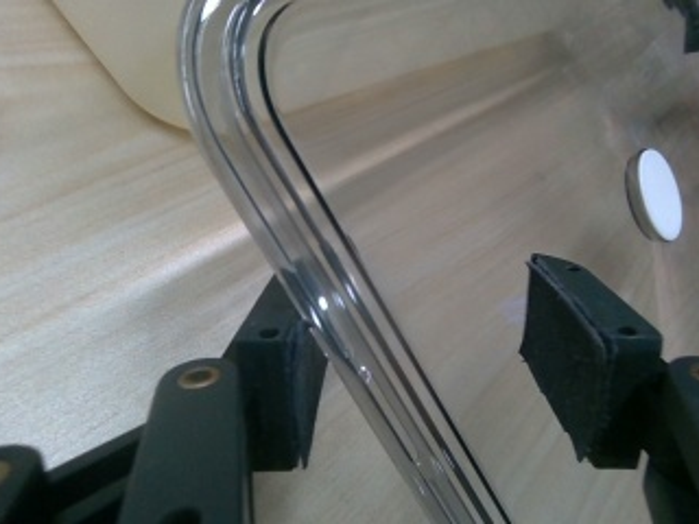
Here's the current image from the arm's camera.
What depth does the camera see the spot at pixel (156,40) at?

Close to 11 cm.

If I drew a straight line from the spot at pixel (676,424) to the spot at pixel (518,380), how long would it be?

Looks like 10 cm.

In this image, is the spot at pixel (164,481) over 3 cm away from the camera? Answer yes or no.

yes

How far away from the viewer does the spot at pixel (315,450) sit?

The depth is 12 cm.

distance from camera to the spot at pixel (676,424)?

Roughly 6 cm.

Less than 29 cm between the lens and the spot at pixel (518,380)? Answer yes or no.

yes

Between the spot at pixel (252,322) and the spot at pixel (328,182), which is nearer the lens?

Should be the spot at pixel (252,322).

